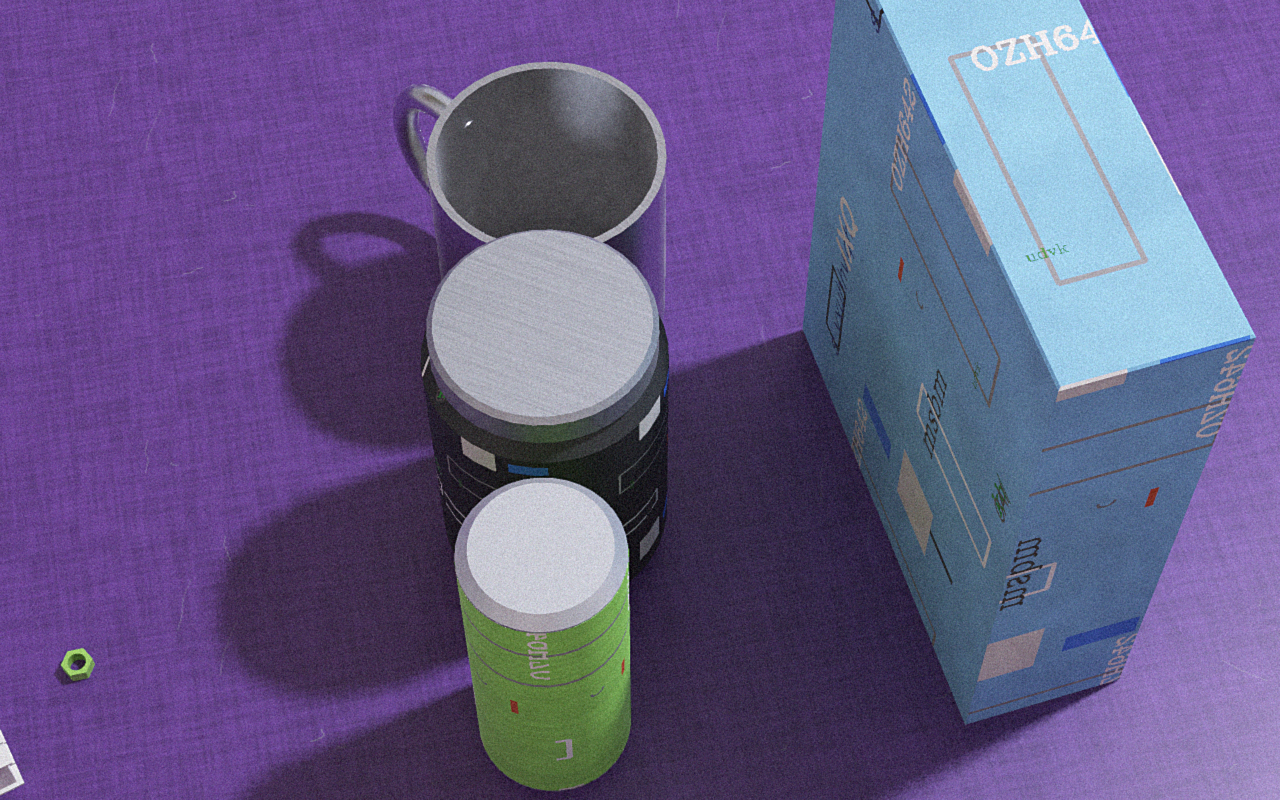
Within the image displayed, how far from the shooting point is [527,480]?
744mm

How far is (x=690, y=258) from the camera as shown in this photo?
0.946 metres

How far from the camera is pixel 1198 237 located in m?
0.676

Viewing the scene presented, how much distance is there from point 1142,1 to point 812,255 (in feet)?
0.753

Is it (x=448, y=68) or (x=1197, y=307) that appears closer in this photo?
(x=1197, y=307)

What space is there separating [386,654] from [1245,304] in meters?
0.358

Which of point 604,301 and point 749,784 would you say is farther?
point 749,784

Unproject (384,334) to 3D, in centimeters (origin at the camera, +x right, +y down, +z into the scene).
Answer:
(-9.9, -2.5, 92.8)

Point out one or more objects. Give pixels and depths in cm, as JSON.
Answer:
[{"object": "can", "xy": [547, 630], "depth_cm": 71.9}, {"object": "box", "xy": [1013, 333], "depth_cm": 67.5}]

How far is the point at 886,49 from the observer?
2.374 ft

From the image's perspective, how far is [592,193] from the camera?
3.062 ft

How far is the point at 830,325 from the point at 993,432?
0.172 meters

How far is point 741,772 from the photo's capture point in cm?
83.4

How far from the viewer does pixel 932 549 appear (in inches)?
32.43

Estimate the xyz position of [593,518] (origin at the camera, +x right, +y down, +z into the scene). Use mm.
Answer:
(-14, 36, 734)

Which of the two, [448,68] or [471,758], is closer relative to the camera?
[471,758]

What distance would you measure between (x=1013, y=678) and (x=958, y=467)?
9.5 cm

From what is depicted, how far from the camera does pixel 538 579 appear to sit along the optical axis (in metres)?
0.723
